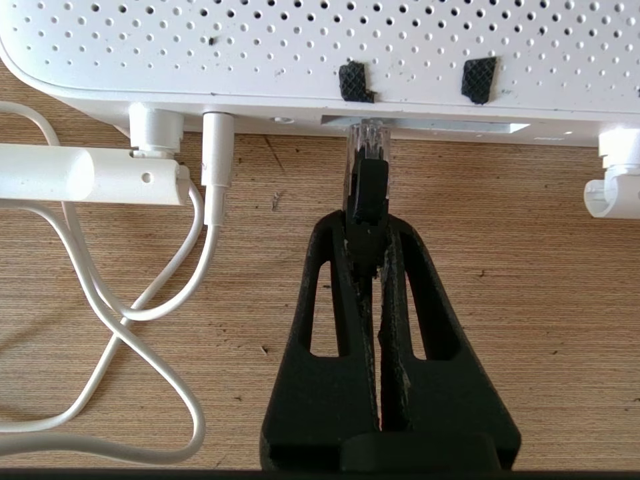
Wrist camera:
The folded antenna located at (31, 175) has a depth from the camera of 117 millimeters.
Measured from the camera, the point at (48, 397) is 145 millimeters away.
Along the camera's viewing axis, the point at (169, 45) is 106 millimeters out.
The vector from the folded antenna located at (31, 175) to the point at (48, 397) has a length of 76 millimeters.
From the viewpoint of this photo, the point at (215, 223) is 121 millimeters away.
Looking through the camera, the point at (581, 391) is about 148 millimeters away.
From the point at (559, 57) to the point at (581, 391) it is 111 millimeters.
